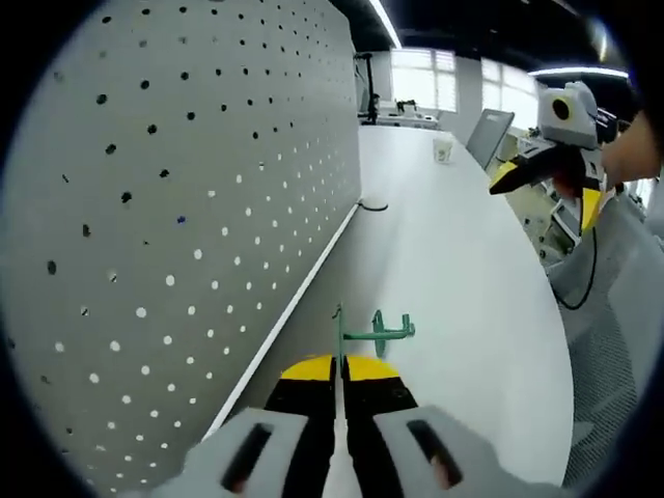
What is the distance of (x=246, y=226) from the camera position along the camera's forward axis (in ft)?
0.497

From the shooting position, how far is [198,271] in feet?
0.381

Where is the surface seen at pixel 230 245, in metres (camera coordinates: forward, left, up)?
(0.140, 0.072, 0.006)

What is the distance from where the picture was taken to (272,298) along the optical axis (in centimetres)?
19.9

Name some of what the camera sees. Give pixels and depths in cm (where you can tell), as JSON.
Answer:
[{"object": "green hook", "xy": [376, 330]}, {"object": "small cup", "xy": [443, 150], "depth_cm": 61.9}]

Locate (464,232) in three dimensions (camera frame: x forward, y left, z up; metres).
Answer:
(0.327, -0.219, 0.036)

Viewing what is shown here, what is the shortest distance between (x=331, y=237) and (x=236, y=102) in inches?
9.06

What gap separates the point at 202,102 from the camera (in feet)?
0.283

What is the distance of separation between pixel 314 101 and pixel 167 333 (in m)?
0.249

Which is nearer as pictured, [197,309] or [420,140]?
[197,309]

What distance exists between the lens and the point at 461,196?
1.440 ft

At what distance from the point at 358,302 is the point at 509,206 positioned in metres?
0.460

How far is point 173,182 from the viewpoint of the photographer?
0.088m

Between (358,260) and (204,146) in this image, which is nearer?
(204,146)

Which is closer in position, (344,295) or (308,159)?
(308,159)

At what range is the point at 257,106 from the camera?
128mm

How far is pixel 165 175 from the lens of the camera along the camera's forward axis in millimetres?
82
